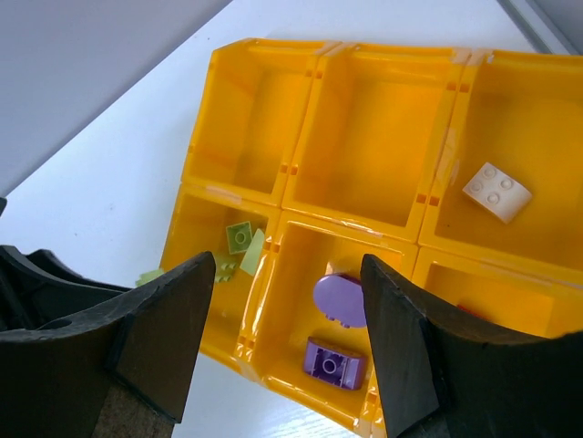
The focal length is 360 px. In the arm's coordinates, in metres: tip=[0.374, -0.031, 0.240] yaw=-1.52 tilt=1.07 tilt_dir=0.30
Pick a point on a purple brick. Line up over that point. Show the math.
Purple brick: at (341, 367)
Where the gripper would land: (389, 264)
Offset right in the image ≈ -0.045 m
Offset up in the image ≈ -0.096 m
Image right, in the arm's axes = (cos(yaw), sin(yaw)) = (cos(-1.52), sin(-1.52)) = (0.051, -0.999)
Image up, in the arm's axes = (-sin(yaw), cos(yaw)) = (0.999, 0.051)
Move = offset right × image right + offset up × image up = -0.045 × (0.051, -0.999) + (-0.096) × (0.999, 0.051) = (-0.098, 0.040) m
Goal = tip + move = (0.374, -0.031) + (-0.098, 0.040) = (0.276, 0.009) m
Length of the move = √((-0.098)² + 0.040²) = 0.106 m
Lined up already (within 0.02 m)? 0.106 ≥ 0.02, so no
